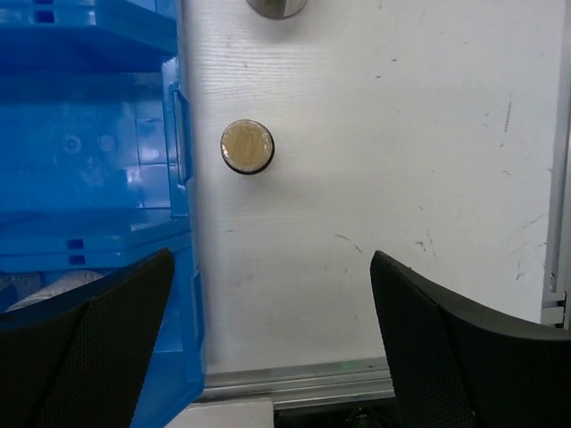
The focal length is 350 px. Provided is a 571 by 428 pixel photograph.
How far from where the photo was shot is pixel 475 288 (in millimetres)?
387

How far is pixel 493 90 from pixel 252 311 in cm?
33.6

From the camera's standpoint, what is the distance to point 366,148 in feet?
1.145

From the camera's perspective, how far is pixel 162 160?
0.331 m

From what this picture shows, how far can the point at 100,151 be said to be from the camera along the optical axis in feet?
1.066

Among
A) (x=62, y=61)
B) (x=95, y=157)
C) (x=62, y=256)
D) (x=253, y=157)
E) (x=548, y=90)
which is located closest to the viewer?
(x=253, y=157)

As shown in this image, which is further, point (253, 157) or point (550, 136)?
point (550, 136)

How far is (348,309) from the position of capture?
0.378m

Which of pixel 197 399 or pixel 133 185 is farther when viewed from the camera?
pixel 197 399

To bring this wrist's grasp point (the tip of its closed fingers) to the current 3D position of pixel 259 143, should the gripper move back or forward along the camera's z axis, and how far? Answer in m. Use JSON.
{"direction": "forward", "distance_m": 0.042}

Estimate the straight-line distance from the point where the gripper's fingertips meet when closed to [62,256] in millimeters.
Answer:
166

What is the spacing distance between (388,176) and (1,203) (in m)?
0.375

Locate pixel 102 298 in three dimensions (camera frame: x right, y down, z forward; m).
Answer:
(-0.049, 0.021, 0.092)

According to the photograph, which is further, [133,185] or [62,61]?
[133,185]

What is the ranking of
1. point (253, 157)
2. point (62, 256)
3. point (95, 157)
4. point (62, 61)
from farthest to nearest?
point (95, 157), point (62, 61), point (62, 256), point (253, 157)

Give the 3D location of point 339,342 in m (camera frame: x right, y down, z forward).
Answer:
(0.059, 0.136, 0.384)

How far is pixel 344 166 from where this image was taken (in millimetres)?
350

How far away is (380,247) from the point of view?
369 millimetres

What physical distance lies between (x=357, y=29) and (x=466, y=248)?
0.252m

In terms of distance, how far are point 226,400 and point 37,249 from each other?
0.845 feet

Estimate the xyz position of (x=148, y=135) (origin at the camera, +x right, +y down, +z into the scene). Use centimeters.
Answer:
(-12.9, -7.9, 32.6)

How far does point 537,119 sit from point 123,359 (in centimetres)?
42.7

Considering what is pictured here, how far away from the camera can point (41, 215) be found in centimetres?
31.6

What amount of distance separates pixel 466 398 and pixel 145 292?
0.325ft

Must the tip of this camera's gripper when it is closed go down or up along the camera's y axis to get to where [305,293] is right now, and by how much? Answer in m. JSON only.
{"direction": "down", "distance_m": 0.062}

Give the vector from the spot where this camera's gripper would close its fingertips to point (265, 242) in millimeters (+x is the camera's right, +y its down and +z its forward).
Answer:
(-14, 8, 207)

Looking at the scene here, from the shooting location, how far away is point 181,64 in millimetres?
277
